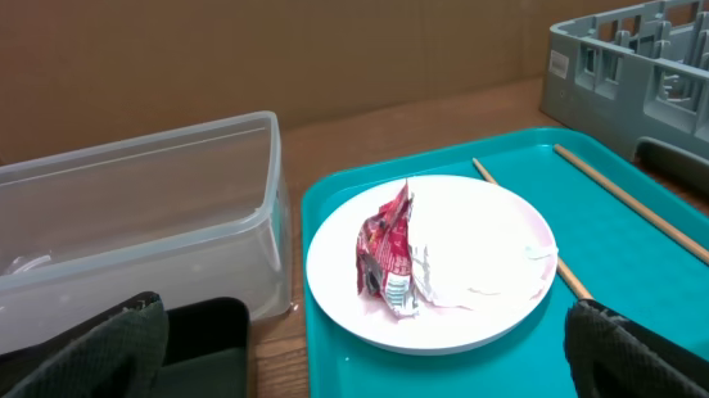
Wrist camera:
Which side border of the image, right or left, has less space between it and the tray at (642,275)?
right
Suppose the planner mirrors the frame horizontally. Which side, right or left, holds the tray at (642,275)?
left
